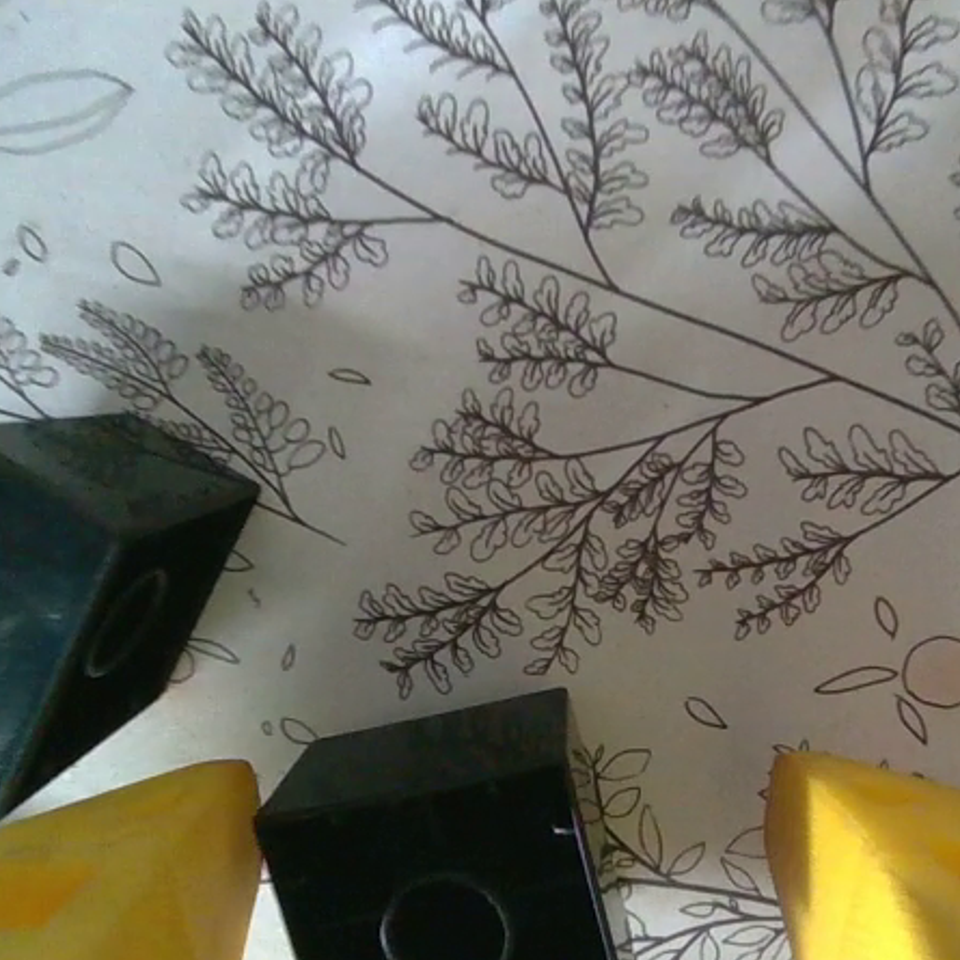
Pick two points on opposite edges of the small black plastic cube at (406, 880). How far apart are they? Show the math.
Physical size ≈ 3.2 cm
Edges: (282, 907), (592, 841)
Size in pixels = √((592 − 282)² + (907 − 841)²) = 317 px
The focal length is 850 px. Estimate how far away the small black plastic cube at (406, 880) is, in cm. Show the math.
Distance = focal length × physical size ÷ size in pixels = 850 × 3.2 ÷ 317 = 8.6 cm
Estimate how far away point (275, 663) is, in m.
0.105
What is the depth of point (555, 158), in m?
0.095
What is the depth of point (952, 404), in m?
0.094
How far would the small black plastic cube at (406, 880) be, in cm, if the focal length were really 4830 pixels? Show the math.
Distance = focal length × physical size ÷ size in pixels = 4830 × 3.2 ÷ 317 = 48.8 cm
